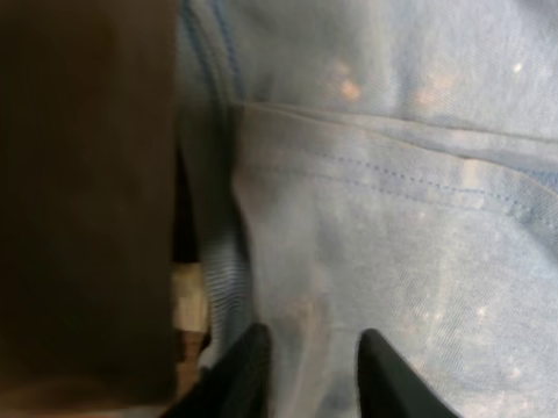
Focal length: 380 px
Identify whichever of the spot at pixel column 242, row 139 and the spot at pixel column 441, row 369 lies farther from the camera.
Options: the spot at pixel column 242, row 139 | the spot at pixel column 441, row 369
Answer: the spot at pixel column 441, row 369
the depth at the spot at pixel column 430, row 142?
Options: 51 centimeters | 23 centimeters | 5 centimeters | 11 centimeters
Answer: 11 centimeters
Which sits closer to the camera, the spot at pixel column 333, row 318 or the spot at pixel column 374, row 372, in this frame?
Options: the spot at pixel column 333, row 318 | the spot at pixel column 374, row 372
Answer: the spot at pixel column 374, row 372
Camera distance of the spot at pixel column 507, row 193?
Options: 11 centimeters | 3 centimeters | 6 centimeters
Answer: 11 centimeters
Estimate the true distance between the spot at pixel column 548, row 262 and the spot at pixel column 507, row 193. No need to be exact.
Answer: 3 centimeters.
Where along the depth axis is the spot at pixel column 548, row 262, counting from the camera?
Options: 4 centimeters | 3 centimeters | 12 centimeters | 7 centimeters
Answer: 12 centimeters
